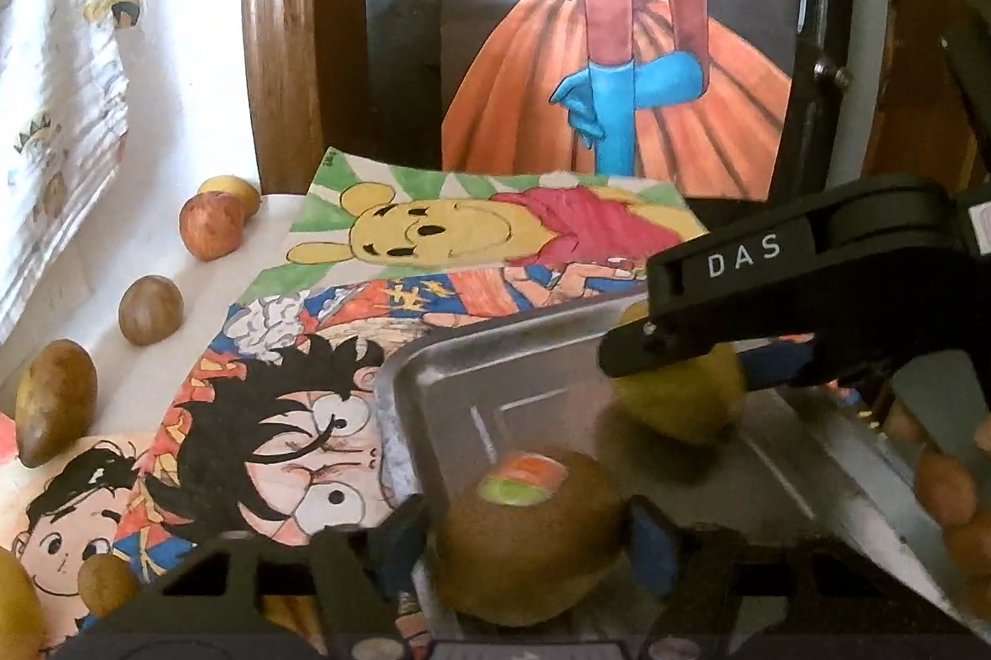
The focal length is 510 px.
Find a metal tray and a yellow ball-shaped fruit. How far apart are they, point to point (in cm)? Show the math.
Metal tray: pixel (463, 396), depth ≈ 23.7 cm
Yellow ball-shaped fruit: pixel (690, 402), depth ≈ 18.5 cm
Offset in the image plane ≈ 9.2 cm
Depth offset = 23.7 − 18.5 = 5.2 cm
Total distance = √(offset in the image plane² + depth offset²) = √(9.2² + 5.2²) = 10.6 cm
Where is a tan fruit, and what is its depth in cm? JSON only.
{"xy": [221, 184], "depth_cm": 38.9}
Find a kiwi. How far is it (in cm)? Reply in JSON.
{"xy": [516, 556], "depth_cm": 11.5}
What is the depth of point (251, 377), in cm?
24.5
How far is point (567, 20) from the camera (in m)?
0.58
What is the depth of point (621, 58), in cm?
62.5
